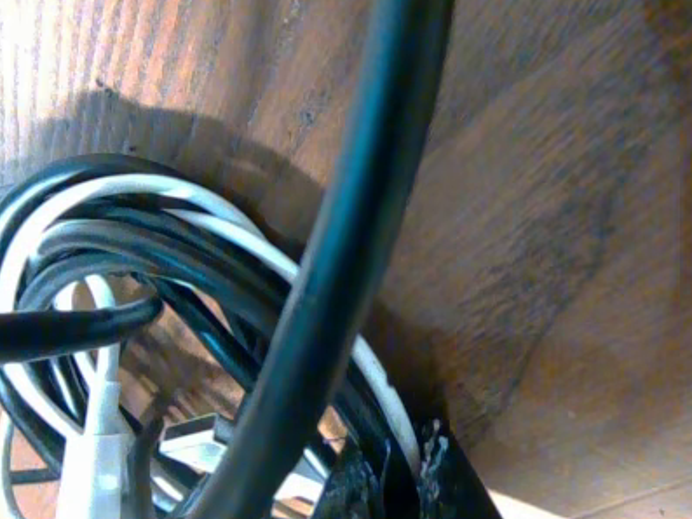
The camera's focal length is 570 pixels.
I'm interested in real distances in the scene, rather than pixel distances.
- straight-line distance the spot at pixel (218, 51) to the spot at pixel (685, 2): 6.0 centimetres.
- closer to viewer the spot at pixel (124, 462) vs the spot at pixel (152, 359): The spot at pixel (124, 462).
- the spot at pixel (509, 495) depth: 8.8 centimetres.
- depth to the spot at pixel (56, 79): 11.3 centimetres.
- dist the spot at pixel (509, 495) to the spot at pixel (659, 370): 3.8 centimetres.
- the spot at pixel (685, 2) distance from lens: 4.6 centimetres.
